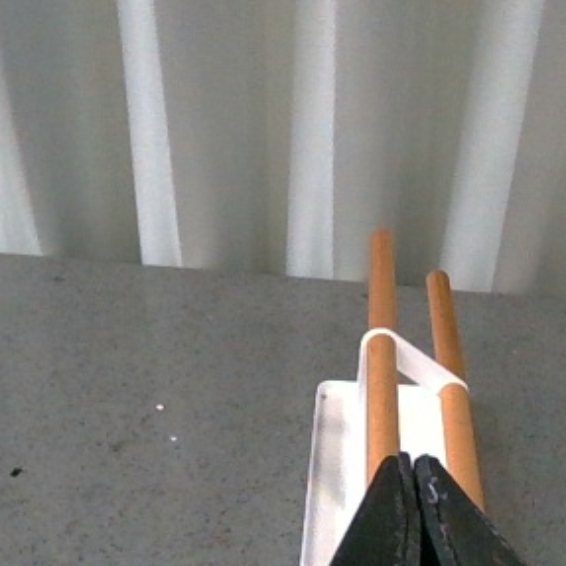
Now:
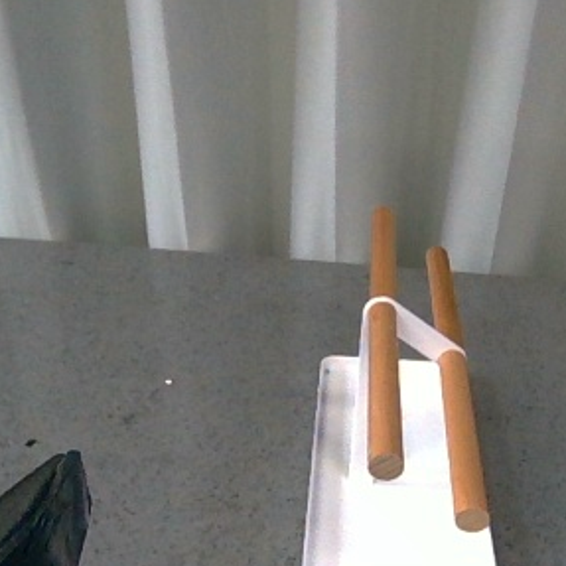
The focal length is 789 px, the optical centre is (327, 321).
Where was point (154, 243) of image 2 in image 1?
[148, 259]
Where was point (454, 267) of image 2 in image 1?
[455, 287]
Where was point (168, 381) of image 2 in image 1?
[160, 406]
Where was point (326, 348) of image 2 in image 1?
[323, 371]
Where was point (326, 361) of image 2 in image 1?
[323, 386]
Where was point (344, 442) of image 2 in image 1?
[340, 473]
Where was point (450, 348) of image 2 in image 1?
[451, 381]
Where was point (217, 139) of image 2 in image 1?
[212, 153]
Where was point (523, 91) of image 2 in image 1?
[526, 107]
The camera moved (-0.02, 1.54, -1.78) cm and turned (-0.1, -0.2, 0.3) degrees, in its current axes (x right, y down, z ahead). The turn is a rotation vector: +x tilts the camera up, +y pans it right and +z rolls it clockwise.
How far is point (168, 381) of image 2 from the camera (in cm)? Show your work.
In image 1: (160, 406)
Lens distortion: small
Without the rotation = (160, 406) rotated by (0.1, 0.2, -0.3) degrees = (163, 405)
Disparity in y = 405 − 381 = 24 px
Pixels from centre = 405 − 321 = 84 px
Depth = (focal length × move down − pixels from centre × move ahead) ÷ disparity = (789 × 1.54 − 84 × (-1.78)) ÷ 24 = (1215.06 − (-149.52)) ÷ 24 = 1364.58 ÷ 24 = 56.9 cm
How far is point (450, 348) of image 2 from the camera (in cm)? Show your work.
In image 1: (451, 381)
Lens distortion: small
Without the rotation = (451, 381) rotated by (0.1, 0.2, -0.3) degrees = (454, 379)
Disparity in y = 379 − 348 = 31 px
Pixels from centre = 379 − 321 = 58 px
Depth = (focal length × move down − pixels from centre × move ahead) ÷ disparity = (789 × 1.54 − 58 × (-1.78)) ÷ 31 = (1215.06 − (-103.24)) ÷ 31 = 1318.3 ÷ 31 = 42.5 cm
